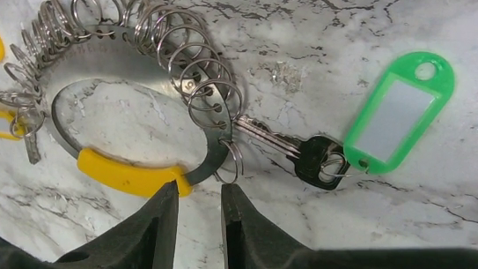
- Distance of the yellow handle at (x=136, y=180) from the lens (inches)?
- 7.7in
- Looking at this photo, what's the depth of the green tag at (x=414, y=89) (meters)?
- 0.118m
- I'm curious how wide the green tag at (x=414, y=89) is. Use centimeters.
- 2.2cm
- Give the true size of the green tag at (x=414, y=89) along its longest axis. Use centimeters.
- 4.8cm
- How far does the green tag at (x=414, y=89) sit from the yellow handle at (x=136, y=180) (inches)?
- 5.6in
